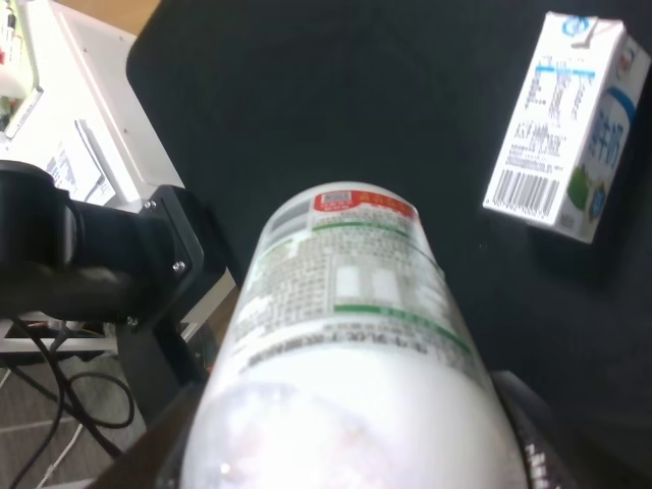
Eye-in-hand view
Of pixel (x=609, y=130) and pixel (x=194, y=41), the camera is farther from pixel (x=194, y=41).
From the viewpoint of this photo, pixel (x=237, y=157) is 21.2 inches away.
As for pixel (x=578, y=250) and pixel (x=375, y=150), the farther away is pixel (x=375, y=150).
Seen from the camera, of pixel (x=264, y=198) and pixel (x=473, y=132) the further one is pixel (x=264, y=198).
